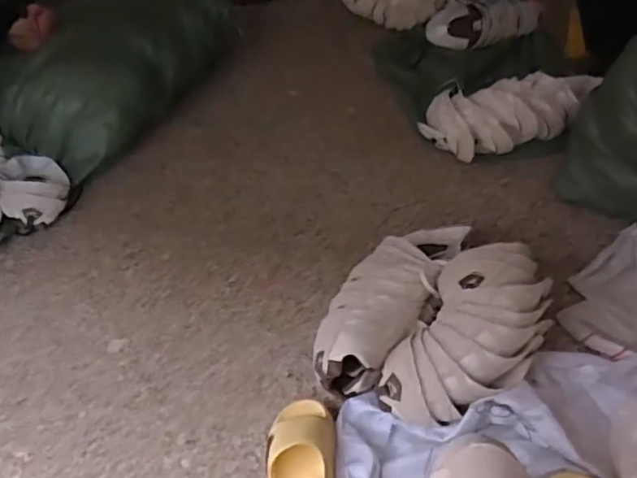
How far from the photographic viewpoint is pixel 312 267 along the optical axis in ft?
4.157

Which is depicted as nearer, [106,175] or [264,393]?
[264,393]

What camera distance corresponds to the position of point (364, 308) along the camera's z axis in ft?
3.272

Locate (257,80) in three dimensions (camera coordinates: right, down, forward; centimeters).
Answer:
(-18.8, -48.5, 185.9)

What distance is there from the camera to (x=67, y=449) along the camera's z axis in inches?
40.65

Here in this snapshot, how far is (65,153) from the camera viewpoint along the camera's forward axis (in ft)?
5.157

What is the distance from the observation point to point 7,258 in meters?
1.424

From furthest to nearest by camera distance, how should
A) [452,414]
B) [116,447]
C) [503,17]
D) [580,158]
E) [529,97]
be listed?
[503,17] → [529,97] → [580,158] → [116,447] → [452,414]

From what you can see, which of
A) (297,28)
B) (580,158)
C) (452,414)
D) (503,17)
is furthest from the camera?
(297,28)

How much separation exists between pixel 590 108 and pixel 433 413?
0.698 m

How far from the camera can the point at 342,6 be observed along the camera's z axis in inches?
83.27

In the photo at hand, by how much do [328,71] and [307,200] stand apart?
0.627 m

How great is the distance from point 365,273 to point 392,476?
348mm

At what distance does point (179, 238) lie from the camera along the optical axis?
140.8 centimetres

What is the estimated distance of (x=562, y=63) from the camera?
169.5 centimetres

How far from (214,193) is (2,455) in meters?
0.739

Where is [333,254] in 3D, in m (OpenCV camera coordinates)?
(0.032, 0.032, 1.278)

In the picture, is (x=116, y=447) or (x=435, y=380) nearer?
(x=435, y=380)

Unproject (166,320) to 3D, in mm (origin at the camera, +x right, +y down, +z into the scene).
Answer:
(-302, 163, 1208)

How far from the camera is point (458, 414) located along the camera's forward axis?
913mm

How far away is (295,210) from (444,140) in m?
0.396

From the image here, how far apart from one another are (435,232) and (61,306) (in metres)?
0.806
